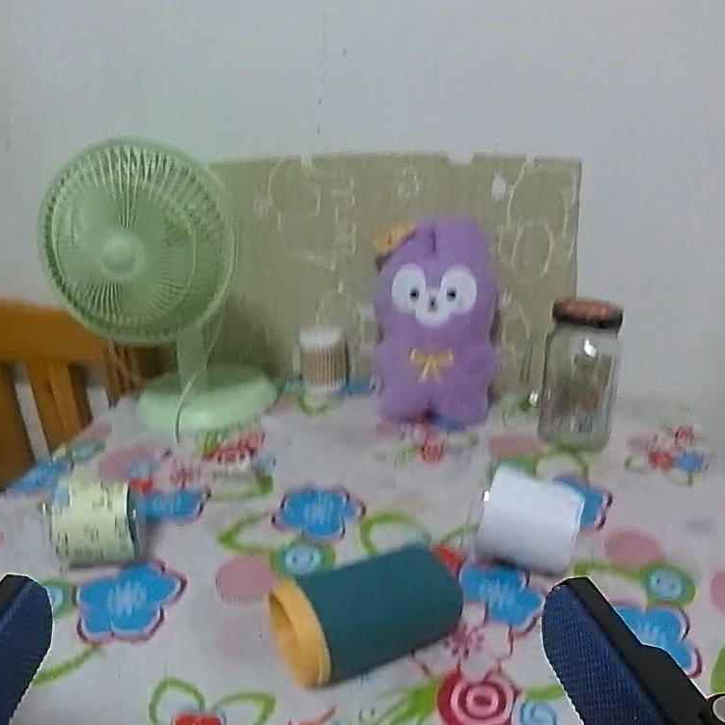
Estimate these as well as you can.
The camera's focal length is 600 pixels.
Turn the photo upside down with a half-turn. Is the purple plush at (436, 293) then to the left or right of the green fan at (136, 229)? left
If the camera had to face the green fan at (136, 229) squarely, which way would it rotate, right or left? left
